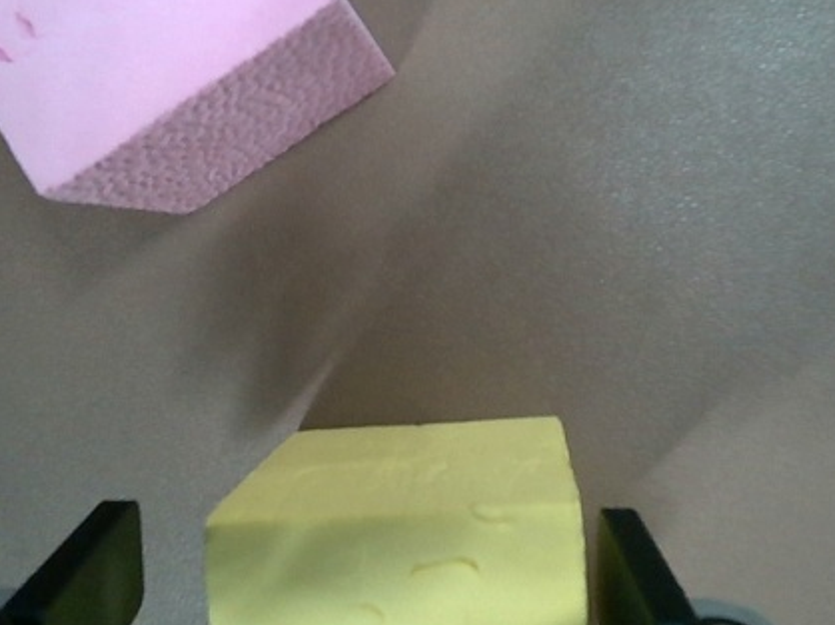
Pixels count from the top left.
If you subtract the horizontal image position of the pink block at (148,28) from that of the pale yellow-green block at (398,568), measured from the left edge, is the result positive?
yes
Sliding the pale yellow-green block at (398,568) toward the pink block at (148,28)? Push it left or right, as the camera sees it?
left
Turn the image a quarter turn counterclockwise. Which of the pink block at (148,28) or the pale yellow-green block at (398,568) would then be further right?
the pale yellow-green block
